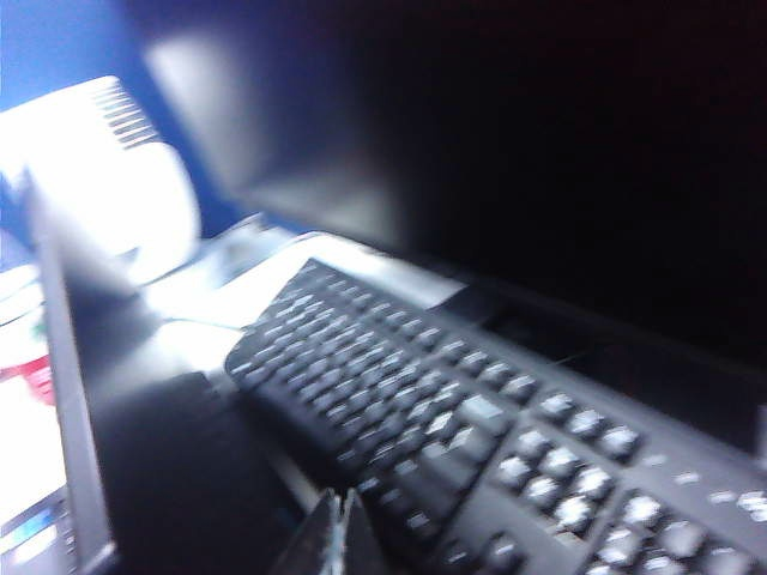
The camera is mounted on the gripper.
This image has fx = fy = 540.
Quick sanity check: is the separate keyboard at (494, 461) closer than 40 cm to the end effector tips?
yep
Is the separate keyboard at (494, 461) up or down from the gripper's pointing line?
down
